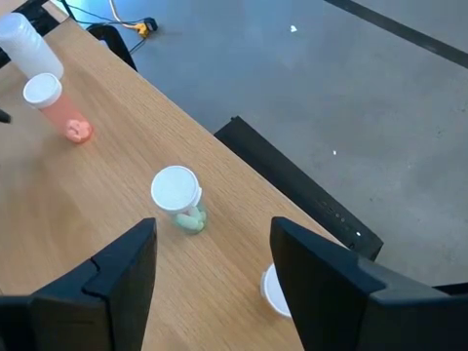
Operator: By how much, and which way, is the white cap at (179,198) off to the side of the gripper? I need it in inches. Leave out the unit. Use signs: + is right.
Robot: -0.6
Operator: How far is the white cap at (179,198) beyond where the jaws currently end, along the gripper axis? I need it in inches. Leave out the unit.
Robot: 2.4
